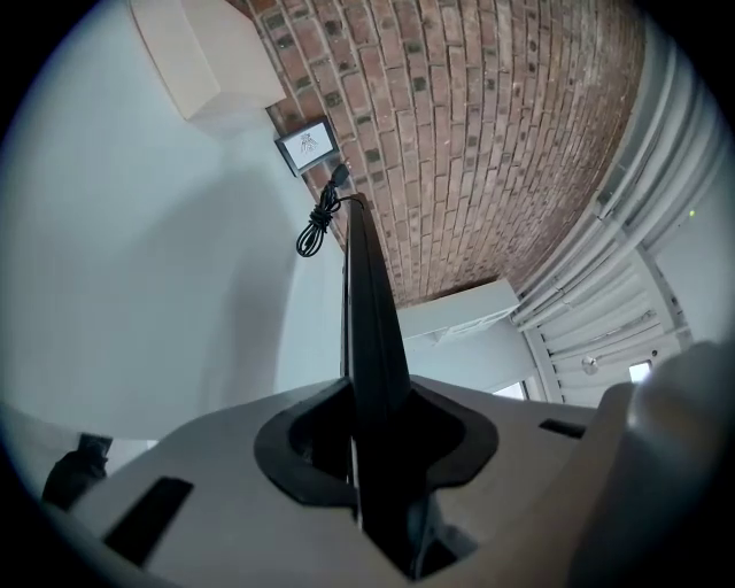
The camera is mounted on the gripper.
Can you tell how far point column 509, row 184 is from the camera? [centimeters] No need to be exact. ~58 cm
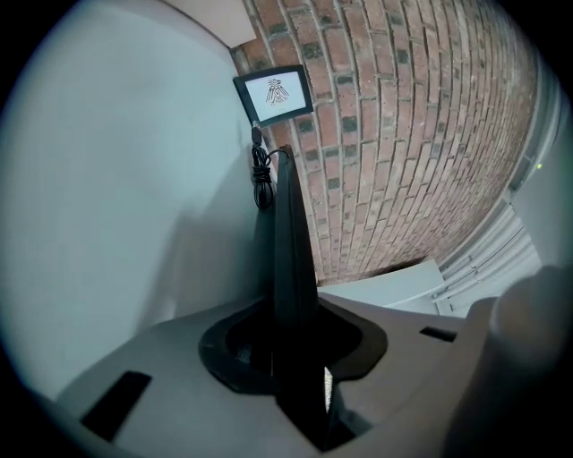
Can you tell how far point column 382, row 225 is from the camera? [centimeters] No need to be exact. ~61 cm
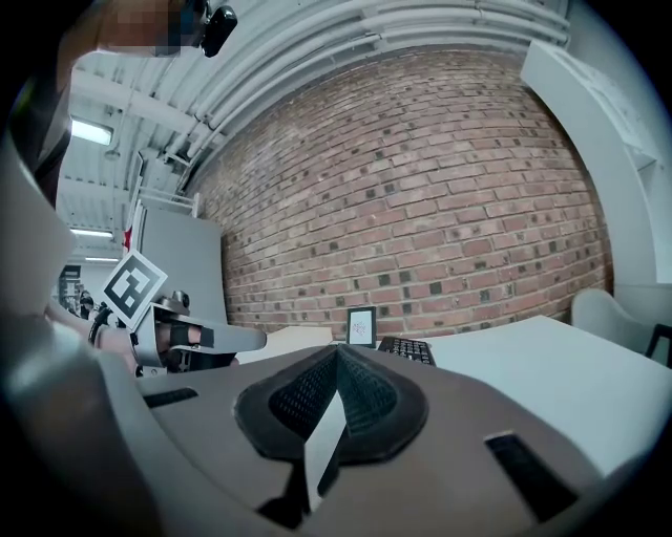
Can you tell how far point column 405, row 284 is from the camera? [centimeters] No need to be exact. ~56 cm
